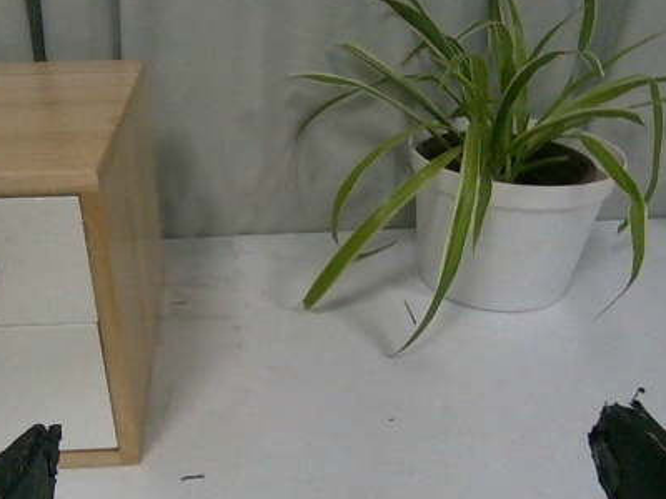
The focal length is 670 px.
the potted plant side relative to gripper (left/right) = right
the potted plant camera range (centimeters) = 50
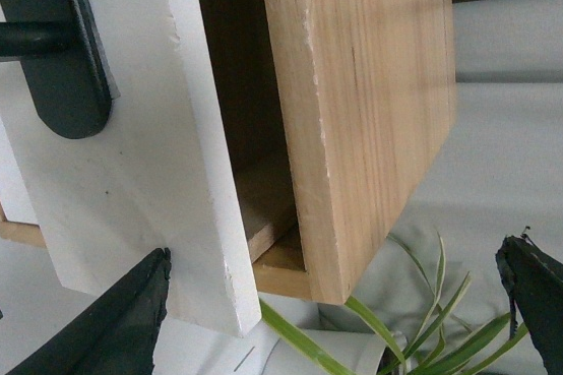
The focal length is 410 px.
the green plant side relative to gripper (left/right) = right
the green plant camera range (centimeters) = 44
